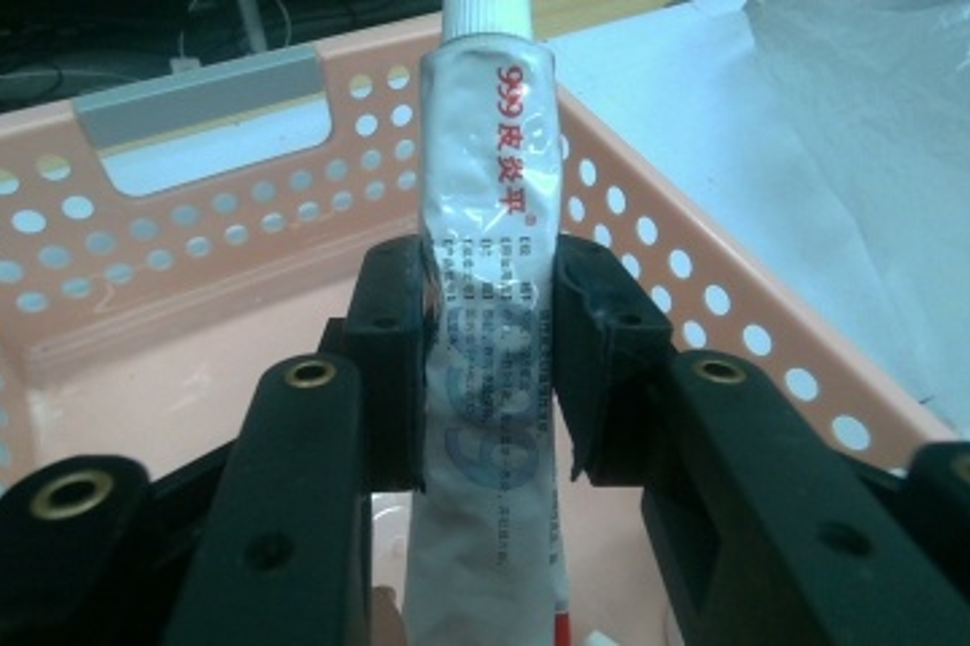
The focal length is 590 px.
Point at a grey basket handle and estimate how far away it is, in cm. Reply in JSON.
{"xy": [130, 114], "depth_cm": 18.5}
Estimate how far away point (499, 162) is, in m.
0.087
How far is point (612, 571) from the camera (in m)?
0.181
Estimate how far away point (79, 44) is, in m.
1.502
